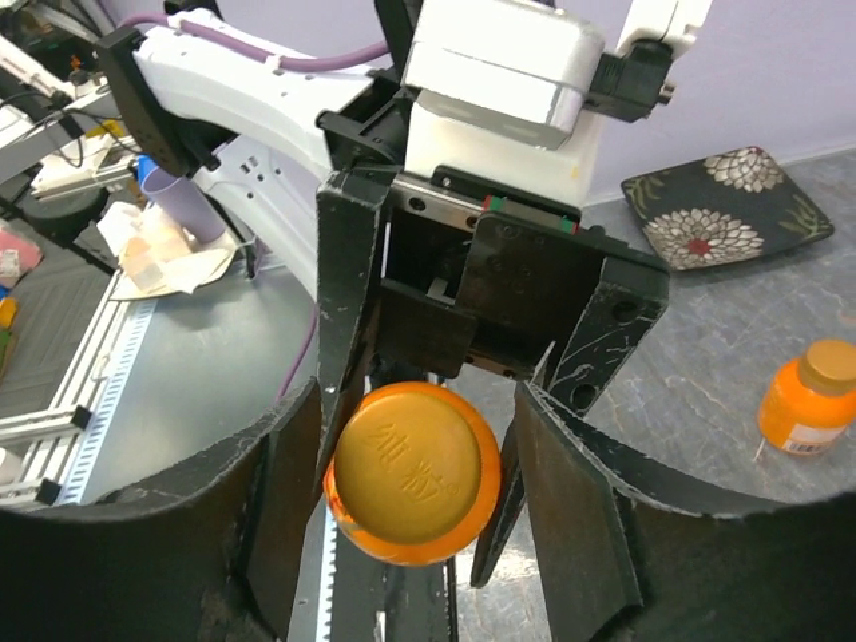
Left or right: which lateral move takes the gripper away from the cap at (827, 364)? left
Going sideways, which direction moves the gripper away from the orange-liquid bottle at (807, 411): right or left? left
